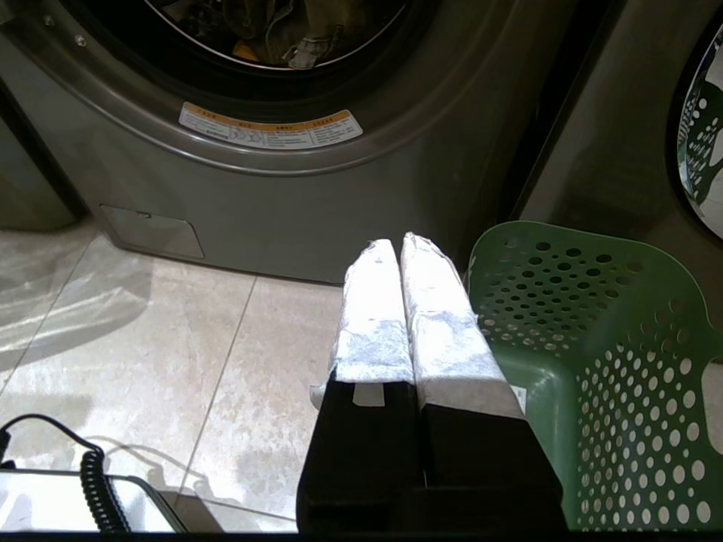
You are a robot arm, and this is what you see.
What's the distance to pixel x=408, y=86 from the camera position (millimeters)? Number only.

564

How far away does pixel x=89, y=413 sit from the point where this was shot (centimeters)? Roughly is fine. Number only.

77

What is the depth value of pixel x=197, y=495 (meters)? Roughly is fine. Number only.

0.71

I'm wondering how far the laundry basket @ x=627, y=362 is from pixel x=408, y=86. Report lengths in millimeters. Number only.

485

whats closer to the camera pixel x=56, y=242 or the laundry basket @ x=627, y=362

laundry basket @ x=627, y=362

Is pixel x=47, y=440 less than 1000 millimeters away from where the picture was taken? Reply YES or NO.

YES

